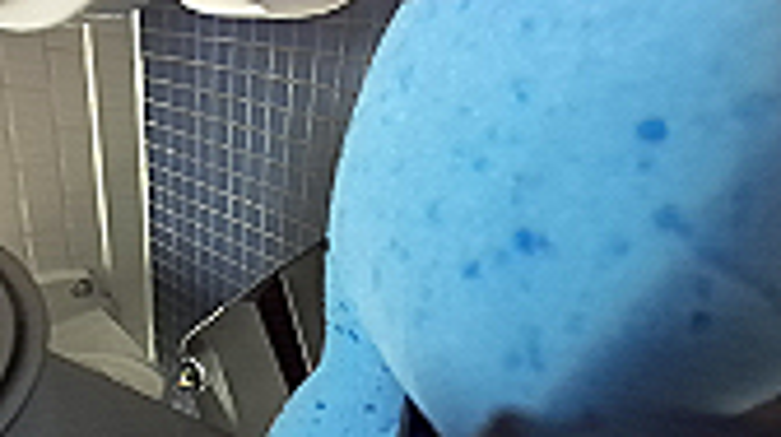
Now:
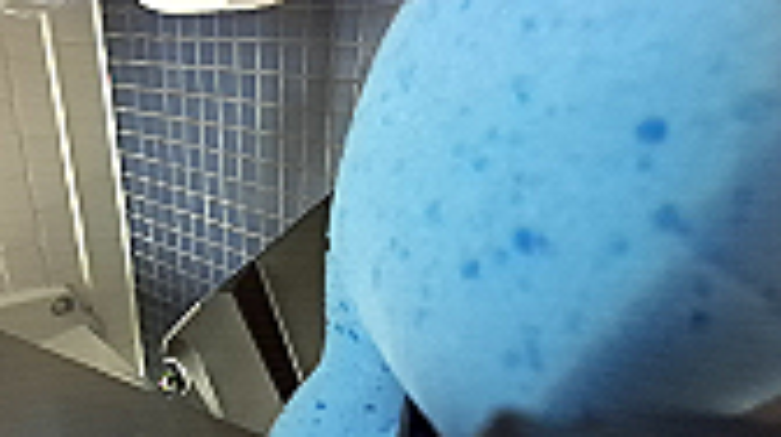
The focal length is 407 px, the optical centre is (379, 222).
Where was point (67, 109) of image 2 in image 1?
[100, 99]
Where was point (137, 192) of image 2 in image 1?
[160, 183]
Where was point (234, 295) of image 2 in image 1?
[258, 305]
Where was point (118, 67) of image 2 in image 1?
[152, 63]
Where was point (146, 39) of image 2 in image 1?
[182, 37]
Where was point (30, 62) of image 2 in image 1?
[69, 53]
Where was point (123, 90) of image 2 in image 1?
[155, 85]
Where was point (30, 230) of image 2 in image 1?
[57, 214]
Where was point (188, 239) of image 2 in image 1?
[208, 234]
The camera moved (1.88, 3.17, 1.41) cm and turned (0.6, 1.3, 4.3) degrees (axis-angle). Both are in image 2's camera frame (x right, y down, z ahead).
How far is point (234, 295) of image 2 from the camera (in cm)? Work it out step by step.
In image 1: (258, 305)
Lens distortion: small
Without the rotation = (258, 305) rotated by (-0.6, -1.3, -4.3) degrees = (254, 319)
Shift in y = 319 - 295 = 24 px
Pixels from centre = 319 - 222 = 97 px
Depth = (focal length × move down - pixels from centre × move ahead) / shift = (407 × 3.17 - 97 × 1.41) / 24 = (1290.19 - 136.77) / 24 = 1153.42 / 24 = 48.1 cm
